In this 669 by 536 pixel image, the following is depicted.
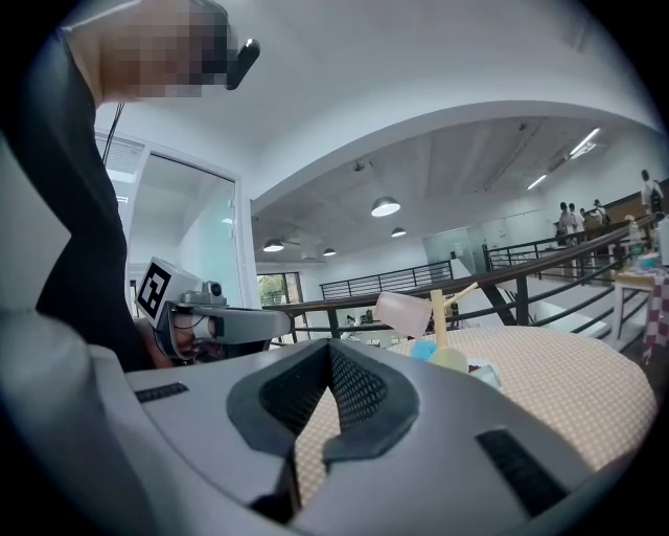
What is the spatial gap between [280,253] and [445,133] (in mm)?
5633

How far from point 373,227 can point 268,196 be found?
535.8 cm

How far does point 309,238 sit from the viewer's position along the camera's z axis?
5.256 metres

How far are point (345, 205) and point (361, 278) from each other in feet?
10.796

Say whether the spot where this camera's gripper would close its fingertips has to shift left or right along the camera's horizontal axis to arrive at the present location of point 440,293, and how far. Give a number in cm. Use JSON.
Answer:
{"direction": "right", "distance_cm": 20.7}

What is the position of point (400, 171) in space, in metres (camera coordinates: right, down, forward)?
(1.868, -2.483, 3.669)

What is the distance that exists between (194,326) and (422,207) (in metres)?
6.864

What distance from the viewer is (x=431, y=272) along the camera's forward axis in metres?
5.634

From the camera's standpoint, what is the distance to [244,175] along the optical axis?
4.963 ft

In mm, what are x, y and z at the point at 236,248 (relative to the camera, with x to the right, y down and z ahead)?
(-902, -149, 1385)

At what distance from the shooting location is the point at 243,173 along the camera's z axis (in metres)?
1.502

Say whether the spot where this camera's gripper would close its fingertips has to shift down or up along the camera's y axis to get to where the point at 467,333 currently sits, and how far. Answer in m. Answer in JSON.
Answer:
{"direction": "down", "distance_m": 0.288}

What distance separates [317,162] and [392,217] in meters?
5.471

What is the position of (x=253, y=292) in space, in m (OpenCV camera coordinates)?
(-0.744, 0.273, 1.422)

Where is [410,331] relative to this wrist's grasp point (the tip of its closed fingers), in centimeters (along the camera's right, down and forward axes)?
(15.7, 7.3, 16.0)

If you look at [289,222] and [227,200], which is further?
[289,222]

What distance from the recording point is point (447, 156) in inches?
122.50

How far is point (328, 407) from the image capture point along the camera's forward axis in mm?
400

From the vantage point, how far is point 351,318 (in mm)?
6599

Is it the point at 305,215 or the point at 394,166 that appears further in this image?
the point at 305,215

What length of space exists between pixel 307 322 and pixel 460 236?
7229 millimetres

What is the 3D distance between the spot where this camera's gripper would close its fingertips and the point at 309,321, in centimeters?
698.4

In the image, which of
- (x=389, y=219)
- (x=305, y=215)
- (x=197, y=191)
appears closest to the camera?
(x=197, y=191)

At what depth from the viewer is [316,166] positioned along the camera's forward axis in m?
1.282

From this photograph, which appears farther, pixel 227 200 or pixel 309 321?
pixel 309 321

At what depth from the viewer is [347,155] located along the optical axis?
3.927 feet

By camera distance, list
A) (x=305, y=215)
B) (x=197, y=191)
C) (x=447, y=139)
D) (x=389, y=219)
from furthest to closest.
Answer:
(x=389, y=219) → (x=305, y=215) → (x=447, y=139) → (x=197, y=191)
